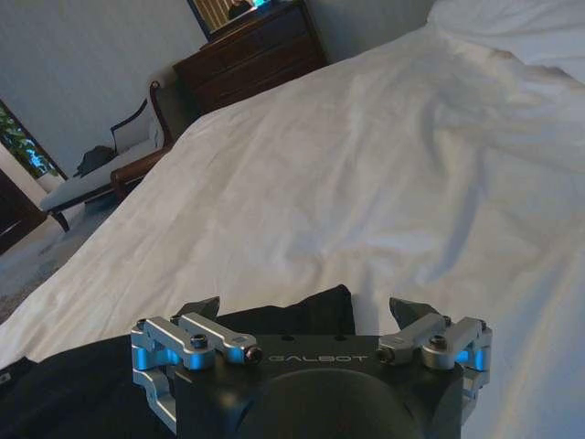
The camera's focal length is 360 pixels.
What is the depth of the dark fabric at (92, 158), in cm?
387.7
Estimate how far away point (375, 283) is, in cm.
38.2
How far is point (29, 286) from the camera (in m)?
2.822
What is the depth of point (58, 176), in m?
4.996
